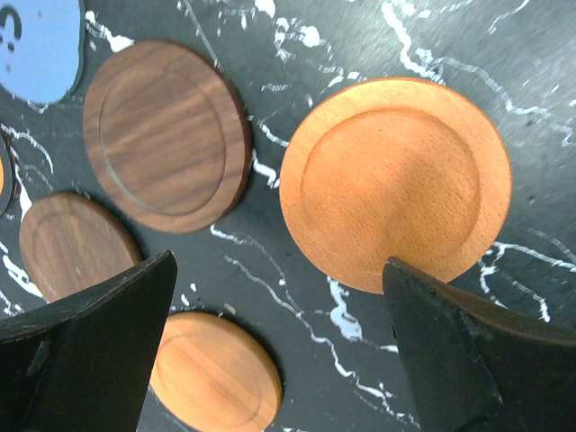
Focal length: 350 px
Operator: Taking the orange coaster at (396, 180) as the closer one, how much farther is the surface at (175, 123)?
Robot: Around 0.024 meters
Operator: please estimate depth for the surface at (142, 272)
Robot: Around 0.118 meters
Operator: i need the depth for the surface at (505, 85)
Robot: Around 0.122 meters
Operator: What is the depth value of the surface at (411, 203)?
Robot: Around 0.137 meters
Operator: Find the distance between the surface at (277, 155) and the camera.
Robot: Around 0.156 meters
